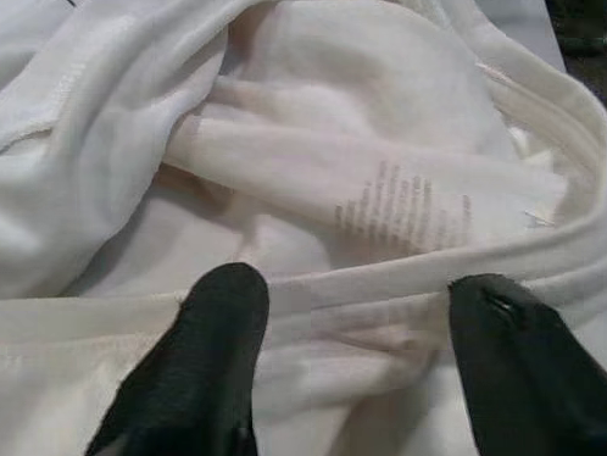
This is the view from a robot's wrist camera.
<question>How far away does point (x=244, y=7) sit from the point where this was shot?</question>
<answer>0.15 m</answer>
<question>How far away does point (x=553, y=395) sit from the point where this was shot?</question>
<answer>0.06 m</answer>
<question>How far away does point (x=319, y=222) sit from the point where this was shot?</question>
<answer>0.12 m</answer>
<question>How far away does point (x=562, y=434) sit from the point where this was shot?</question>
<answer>0.06 m</answer>
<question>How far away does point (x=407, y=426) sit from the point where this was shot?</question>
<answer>0.12 m</answer>
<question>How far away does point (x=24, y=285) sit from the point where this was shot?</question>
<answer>0.12 m</answer>
